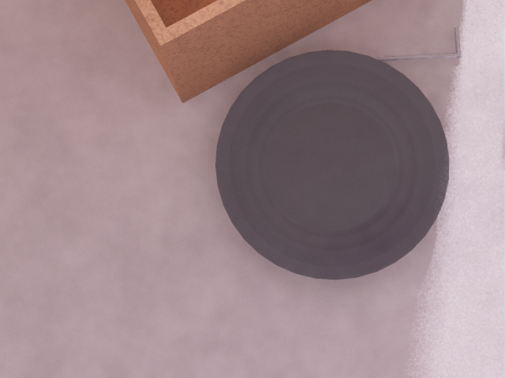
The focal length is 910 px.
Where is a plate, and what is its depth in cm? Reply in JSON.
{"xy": [332, 164], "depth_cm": 80.1}
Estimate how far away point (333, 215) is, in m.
0.80
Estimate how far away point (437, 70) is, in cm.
81.7
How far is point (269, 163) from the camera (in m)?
0.80
